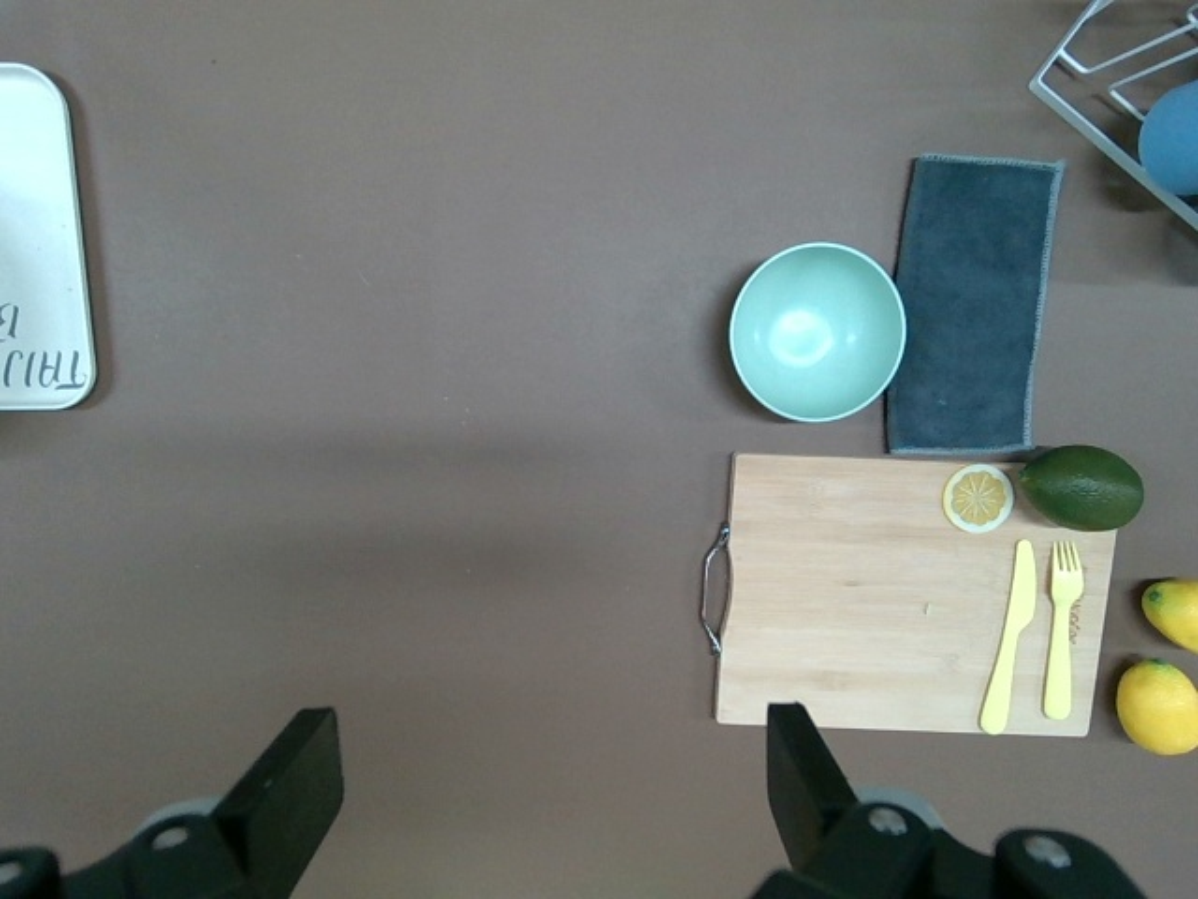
Someone directly in front of the camera, looking back at it, wants to face the mint green bowl located at (817, 332). Should they turn right or left?
[A] left
[B] right
-> A
Would the mint green bowl located at (817, 332) sit on the left once the photo is rotated through 180 degrees?
[A] yes
[B] no
-> A
